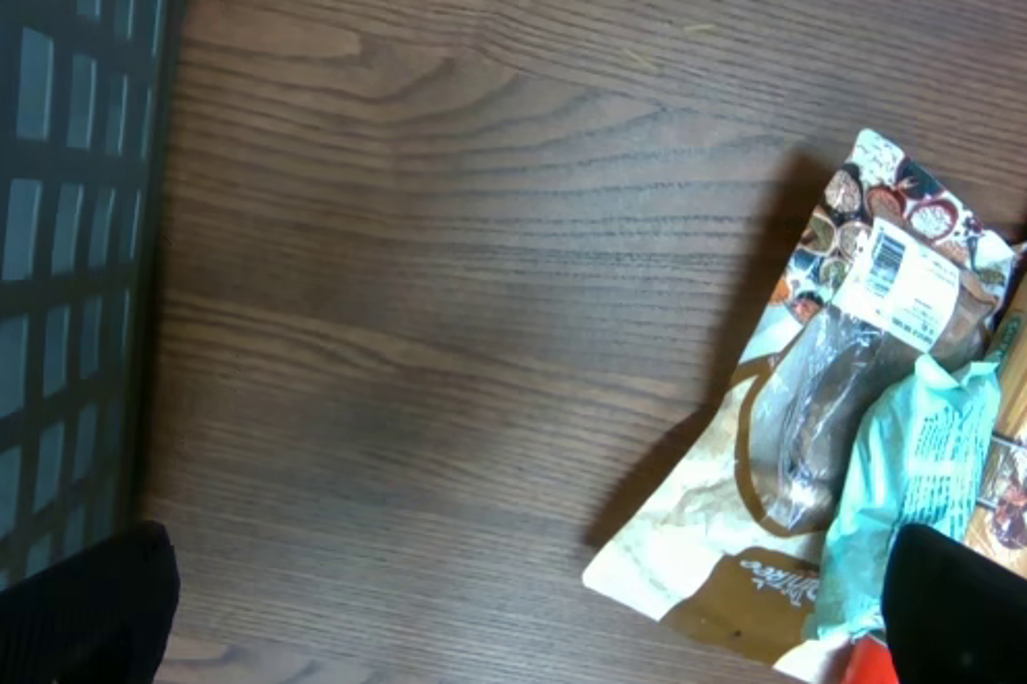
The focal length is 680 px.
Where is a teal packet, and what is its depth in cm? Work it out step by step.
Pixel: (926, 425)
Endpoints: (844, 483), (970, 519)
Apparent size = sqrt((970 - 844)^2 + (519 - 483)^2) = 131 px
Actual size ≈ 5.2 cm
Distance from the camera = focal length * actual size / apparent size = 680 * 5.2 / 131 = 27.0 cm
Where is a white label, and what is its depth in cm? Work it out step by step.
Pixel: (899, 289)
Endpoints: (881, 328), (923, 247)
Apparent size = sqrt((923 - 881)^2 + (328 - 247)^2) = 91 px
Actual size ≈ 3.7 cm
Distance from the camera = focal length * actual size / apparent size = 680 * 3.7 / 91 = 27.6 cm
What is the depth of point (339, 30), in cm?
28.4
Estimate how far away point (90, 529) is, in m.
0.26
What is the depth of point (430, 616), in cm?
32.0
